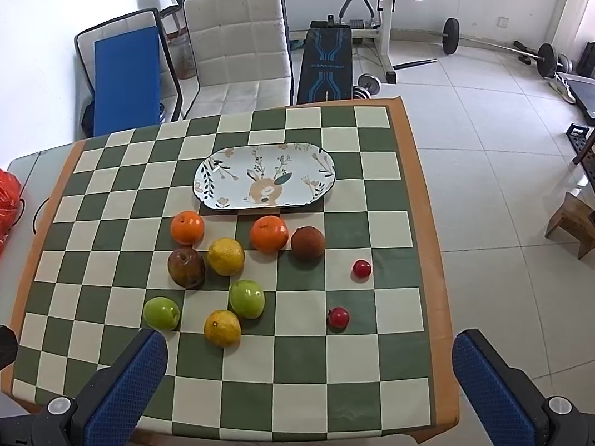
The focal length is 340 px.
Q1. If the picture were mirrored vertically, on which side of the green fruit at pixel (245, 296) would the reddish fruit at pixel (338, 318) show up, left or right? Answer in JSON.
A1. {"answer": "right"}

Q2. Suppose the green fruit at pixel (245, 296) leans over sideways onto the reddish fruit at pixel (338, 318). Which side of the green fruit at pixel (245, 296) should be propped, left or right, camera's view? Answer in JSON.
A2. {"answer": "right"}

Q3. If the green fruit at pixel (245, 296) and the oval white plate at pixel (261, 175) were each packed in a box cut exactly to size, which box would the green fruit at pixel (245, 296) go into, the bigger box or the smaller box? Answer in JSON.
A3. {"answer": "the smaller box"}

